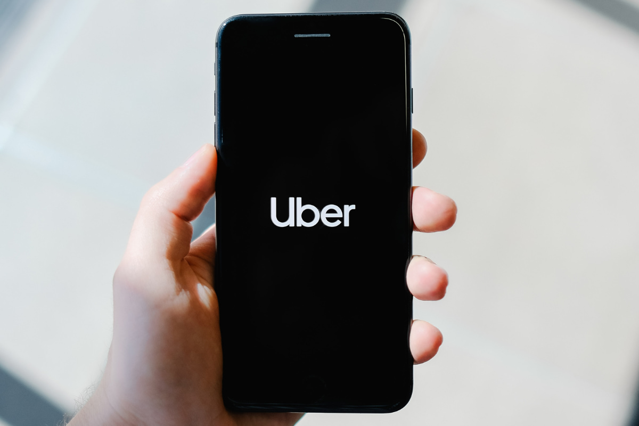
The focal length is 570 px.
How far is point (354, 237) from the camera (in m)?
0.227
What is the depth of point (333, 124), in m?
0.227
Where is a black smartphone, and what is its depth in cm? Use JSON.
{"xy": [314, 213], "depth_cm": 22.8}
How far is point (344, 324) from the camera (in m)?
0.227
